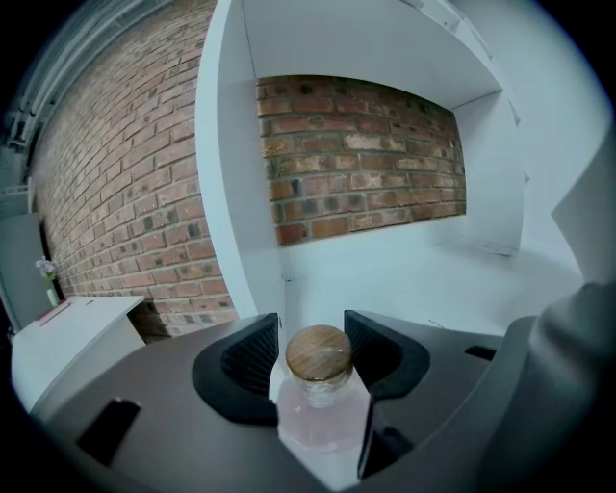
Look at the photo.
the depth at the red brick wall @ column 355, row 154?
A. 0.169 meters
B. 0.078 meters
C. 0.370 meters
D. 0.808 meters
C
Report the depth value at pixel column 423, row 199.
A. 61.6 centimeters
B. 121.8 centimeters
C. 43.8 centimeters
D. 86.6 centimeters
C
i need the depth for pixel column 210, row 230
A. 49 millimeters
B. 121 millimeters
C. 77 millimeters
C
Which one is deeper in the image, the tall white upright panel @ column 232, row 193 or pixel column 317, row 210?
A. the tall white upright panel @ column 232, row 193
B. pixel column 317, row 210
B
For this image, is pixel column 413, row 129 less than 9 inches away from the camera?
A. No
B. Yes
A
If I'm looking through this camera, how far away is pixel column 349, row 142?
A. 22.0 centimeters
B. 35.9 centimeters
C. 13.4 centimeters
B
